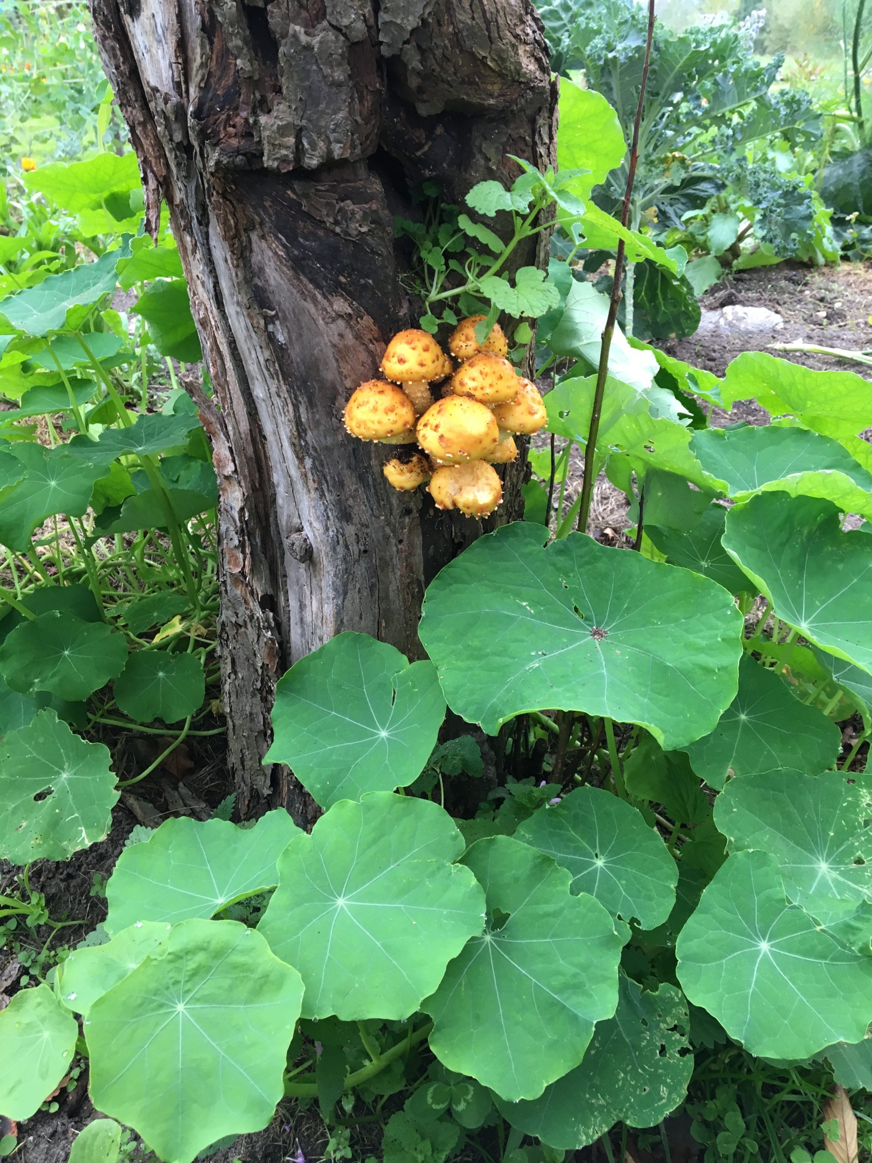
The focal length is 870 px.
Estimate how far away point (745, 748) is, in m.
0.467
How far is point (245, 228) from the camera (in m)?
0.412
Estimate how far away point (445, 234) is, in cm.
41.3
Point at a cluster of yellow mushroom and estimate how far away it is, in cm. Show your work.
Location: (448, 418)
Opposite edges: (394, 336), (501, 497)
Apparent size = √((501 - 394)² + (497 - 336)²) = 193 px
Physical size ≈ 9.1 cm
Distance = focal length · physical size / apparent size = 870 · 9.1 / 193 = 41.0 cm
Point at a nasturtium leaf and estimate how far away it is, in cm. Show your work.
Location: (580, 636)
Opposite edges: (423, 608), (737, 661)
Apparent size = √((737 - 423)² + (661 - 608)²) = 318 px
Physical size ≈ 16.1 cm
Distance = focal length · physical size / apparent size = 870 · 16.1 / 318 = 44.0 cm
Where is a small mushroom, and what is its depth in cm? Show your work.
Location: (457, 430)
Opposite edges: (418, 430), (499, 430)
Apparent size = 499 - 418 = 81 px
Physical size ≈ 3.7 cm
Distance = focal length · physical size / apparent size = 870 · 3.7 / 81 = 39.7 cm
